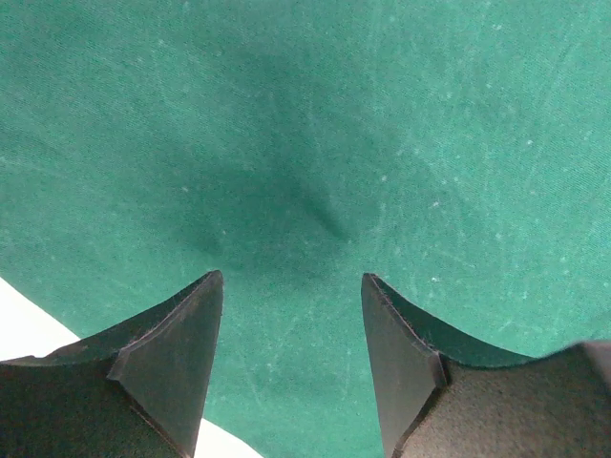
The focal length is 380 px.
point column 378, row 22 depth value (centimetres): 13.8
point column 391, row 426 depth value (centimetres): 9.6
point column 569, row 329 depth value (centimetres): 19.6
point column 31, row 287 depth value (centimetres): 17.7
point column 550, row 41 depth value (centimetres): 14.2
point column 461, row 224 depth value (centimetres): 17.1
